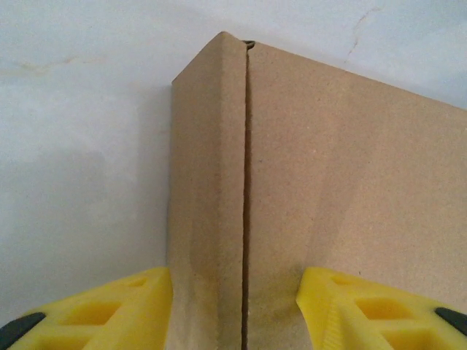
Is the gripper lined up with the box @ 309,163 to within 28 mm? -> No
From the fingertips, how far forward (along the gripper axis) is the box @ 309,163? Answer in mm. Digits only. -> 23
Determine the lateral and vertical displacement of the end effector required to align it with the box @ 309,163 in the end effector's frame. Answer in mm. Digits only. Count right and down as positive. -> (25, -32)
